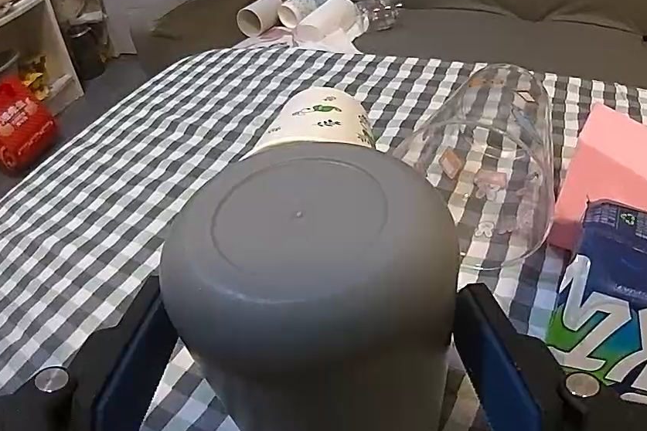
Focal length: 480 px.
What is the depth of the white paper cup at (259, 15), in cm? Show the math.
True size ~ 11.5 cm
Edges: (239, 28), (282, 2)
Size in pixels = sqrt((282 - 239)**2 + (28 - 2)**2) = 50 px
Depth = focal length * true size / size in pixels = 480 * 11.5 / 50 = 110.4 cm
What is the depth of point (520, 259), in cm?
20.0
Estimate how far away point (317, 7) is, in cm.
101.6
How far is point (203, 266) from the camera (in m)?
0.090
